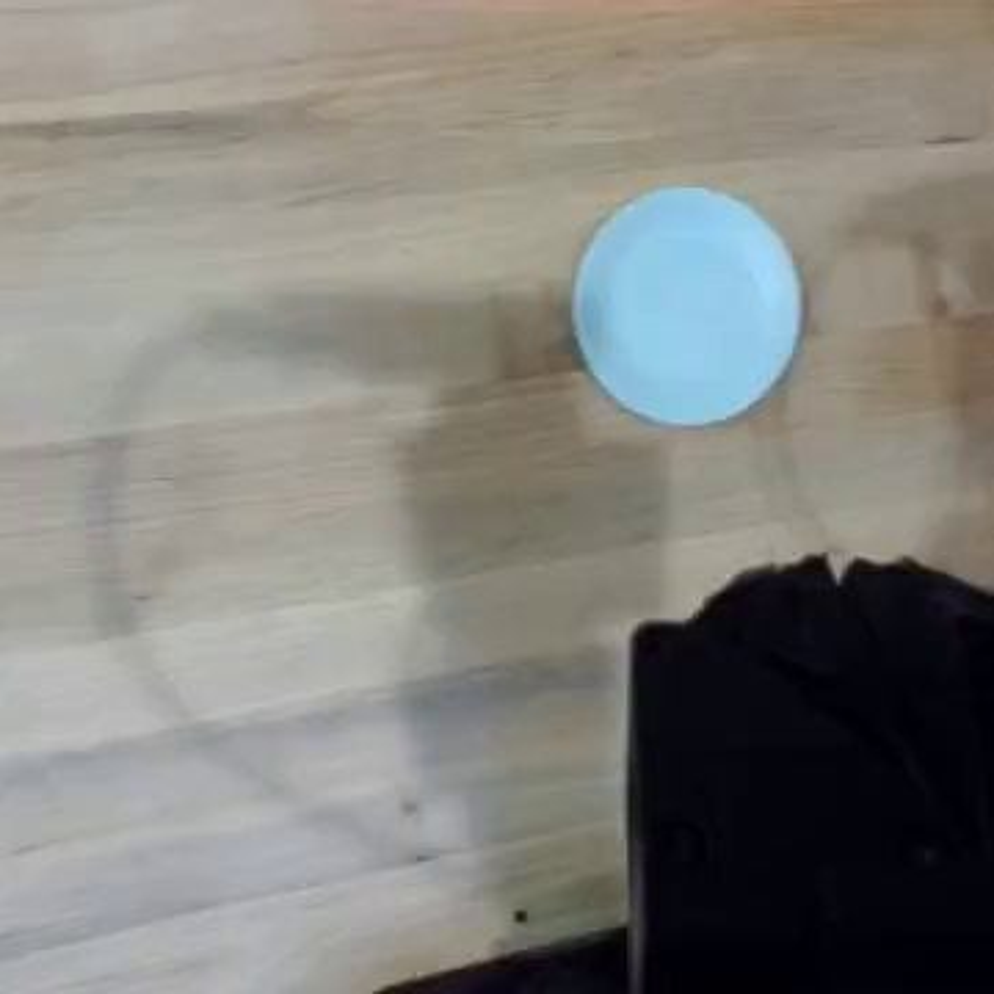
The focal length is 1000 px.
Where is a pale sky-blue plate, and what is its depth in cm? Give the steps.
Location: (686, 291)
Endpoints: (686, 189), (686, 423)
Size in pixels = 423 - 189 = 234 px
Real size: about 11.4 cm
Distance = focal length * real size / size in pixels = 1000 * 11.4 / 234 = 48.7 cm
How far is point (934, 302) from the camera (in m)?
0.53
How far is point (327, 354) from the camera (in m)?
0.47
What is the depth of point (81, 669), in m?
0.46
